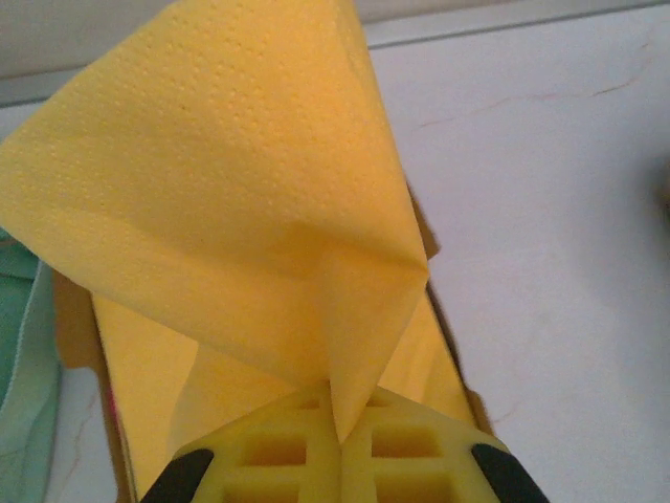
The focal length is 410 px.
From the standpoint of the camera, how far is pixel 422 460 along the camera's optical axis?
6.0cm

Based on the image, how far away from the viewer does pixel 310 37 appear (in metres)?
0.07

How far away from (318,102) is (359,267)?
0.03 m

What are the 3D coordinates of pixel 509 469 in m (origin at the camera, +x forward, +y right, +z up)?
(0.057, 0.024, -0.031)

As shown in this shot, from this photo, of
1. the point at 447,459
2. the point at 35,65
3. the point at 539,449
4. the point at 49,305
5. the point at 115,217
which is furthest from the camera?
the point at 35,65

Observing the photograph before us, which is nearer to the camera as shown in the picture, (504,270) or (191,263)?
(191,263)

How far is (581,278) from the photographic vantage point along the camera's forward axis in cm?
28.1

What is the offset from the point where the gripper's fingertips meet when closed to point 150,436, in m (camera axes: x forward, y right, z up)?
(0.152, -0.113, -0.077)

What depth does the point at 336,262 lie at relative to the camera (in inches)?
3.13

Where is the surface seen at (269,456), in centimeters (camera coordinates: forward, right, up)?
(7.2, -1.2, -3.6)

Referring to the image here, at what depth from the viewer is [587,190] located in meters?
0.29

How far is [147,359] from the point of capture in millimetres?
254

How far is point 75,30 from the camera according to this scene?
30.8 centimetres

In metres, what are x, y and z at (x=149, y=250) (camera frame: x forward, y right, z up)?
(0.084, -0.038, 0.000)

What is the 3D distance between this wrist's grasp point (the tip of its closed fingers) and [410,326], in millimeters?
167

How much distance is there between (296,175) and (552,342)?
26.2 cm

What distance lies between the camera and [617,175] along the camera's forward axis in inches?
11.63

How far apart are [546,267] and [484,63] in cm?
16.3

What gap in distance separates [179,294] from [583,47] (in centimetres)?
36.5

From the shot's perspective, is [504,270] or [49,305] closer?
[49,305]

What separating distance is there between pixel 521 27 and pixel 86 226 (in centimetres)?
35.8

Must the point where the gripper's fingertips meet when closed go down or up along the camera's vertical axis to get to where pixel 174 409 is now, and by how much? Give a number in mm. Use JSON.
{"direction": "down", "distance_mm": 61}

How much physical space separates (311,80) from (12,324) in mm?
241

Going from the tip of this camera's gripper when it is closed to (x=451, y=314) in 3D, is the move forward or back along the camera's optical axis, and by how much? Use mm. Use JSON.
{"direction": "forward", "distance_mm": 183}

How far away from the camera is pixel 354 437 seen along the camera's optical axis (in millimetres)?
67

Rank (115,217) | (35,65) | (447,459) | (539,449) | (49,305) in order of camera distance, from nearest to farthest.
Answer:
(447,459)
(115,217)
(49,305)
(539,449)
(35,65)

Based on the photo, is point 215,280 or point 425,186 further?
point 425,186
